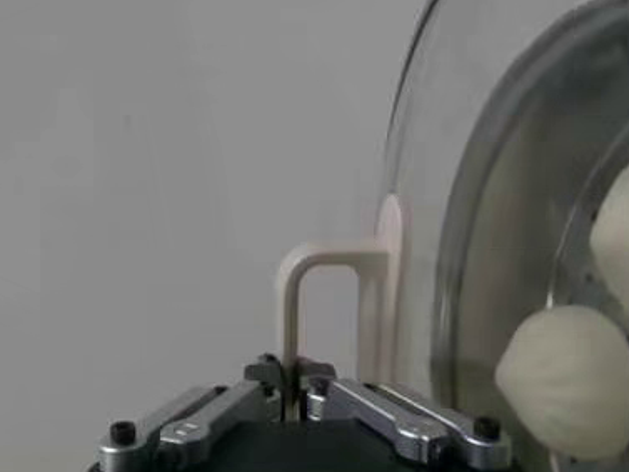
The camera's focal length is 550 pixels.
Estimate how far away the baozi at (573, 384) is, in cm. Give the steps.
True span: about 6.5 cm
Opposite edges: (521, 421), (628, 347)
Span in pixels = sqrt((628 - 521)^2 + (421 - 347)^2) = 130 px
Distance from the camera = focal length * true span / span in pixels = 550 * 6.5 / 130 = 27.5 cm
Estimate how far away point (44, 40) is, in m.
0.51
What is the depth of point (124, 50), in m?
0.50
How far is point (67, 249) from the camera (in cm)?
50.8
